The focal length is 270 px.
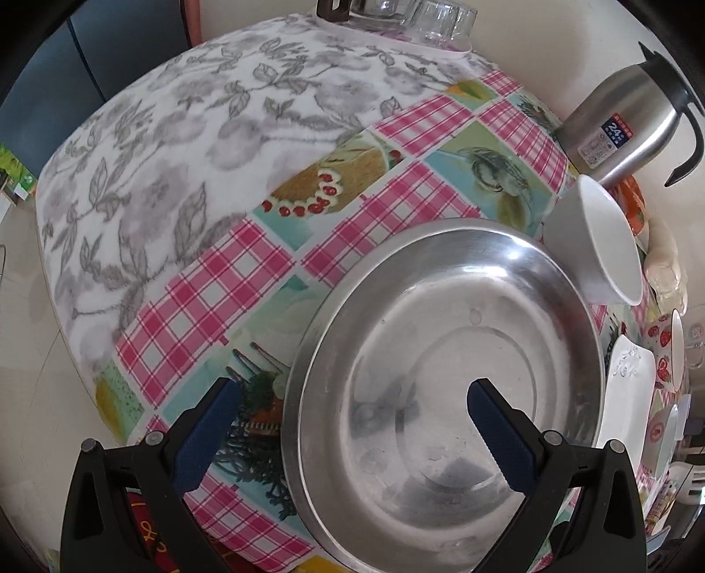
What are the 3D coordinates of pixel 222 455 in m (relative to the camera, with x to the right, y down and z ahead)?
(-0.069, 0.082, 0.116)

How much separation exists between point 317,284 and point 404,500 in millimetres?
142

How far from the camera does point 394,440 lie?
13.8cm

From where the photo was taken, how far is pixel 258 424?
12.5 cm

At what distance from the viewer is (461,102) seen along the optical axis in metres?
0.22

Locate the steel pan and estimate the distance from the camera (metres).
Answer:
(445, 387), 0.150 metres

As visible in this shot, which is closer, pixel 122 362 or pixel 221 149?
pixel 122 362

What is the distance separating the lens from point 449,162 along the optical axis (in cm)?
19.2

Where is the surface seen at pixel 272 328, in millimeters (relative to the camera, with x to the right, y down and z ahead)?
(-43, 14, 141)

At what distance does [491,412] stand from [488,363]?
84 millimetres

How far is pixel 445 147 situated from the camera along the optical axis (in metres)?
0.20

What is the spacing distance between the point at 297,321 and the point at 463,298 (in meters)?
0.10

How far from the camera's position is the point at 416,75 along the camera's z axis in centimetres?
22.5

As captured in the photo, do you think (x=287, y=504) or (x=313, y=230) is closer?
(x=287, y=504)

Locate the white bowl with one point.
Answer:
[603, 246]

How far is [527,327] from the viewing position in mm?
167

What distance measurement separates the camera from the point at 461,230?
140mm

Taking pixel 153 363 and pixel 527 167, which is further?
pixel 527 167
